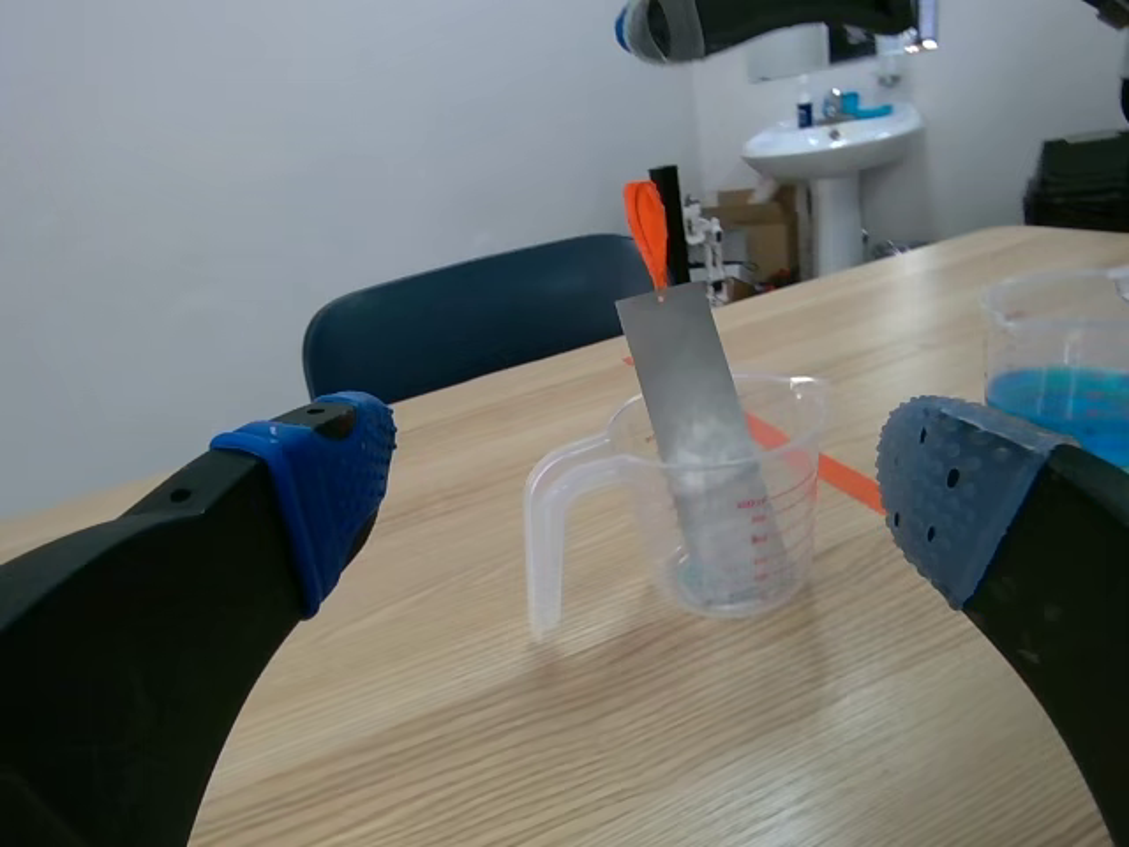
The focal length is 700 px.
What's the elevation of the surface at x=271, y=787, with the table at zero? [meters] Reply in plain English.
Relative to the table, the height of the surface at x=271, y=787 is 0.000 metres.
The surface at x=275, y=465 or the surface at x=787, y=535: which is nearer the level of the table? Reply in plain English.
Of the surface at x=275, y=465 and the surface at x=787, y=535, the surface at x=787, y=535 is lower.
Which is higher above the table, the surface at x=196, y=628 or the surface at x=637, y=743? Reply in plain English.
The one that's higher is the surface at x=196, y=628.
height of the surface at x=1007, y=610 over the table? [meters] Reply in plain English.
Relative to the table, the height of the surface at x=1007, y=610 is 0.146 metres.
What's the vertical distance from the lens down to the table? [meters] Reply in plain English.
The camera is 0.215 metres above the table.
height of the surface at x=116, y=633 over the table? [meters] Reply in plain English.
Measured up from the table, the surface at x=116, y=633 is at 0.176 metres.
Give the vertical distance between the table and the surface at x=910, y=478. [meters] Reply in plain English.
Relative to the table, the height of the surface at x=910, y=478 is 0.154 metres.
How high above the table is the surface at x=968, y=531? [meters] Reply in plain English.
The surface at x=968, y=531 is 0.153 metres above the table.
